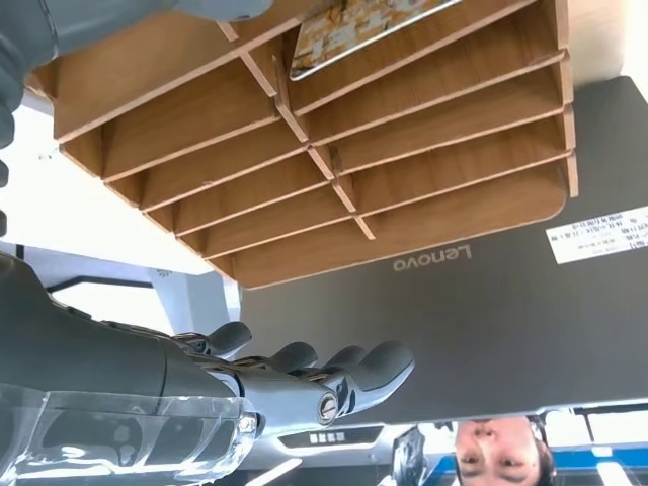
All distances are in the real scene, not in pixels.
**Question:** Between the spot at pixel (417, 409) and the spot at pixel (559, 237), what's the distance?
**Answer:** About 0.160 meters, straight-line.

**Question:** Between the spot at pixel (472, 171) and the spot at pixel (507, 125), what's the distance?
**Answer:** About 0.031 meters, straight-line.

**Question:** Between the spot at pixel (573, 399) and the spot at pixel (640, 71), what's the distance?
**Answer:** About 0.282 meters, straight-line.

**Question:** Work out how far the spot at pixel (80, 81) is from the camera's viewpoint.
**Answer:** It's about 0.189 meters away.

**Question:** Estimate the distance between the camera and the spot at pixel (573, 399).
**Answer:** Depth: 0.268 meters.

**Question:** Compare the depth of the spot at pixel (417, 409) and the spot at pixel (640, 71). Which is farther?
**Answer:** I think the spot at pixel (640, 71).

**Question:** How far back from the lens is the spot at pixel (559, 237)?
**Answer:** I'd estimate 0.322 meters.

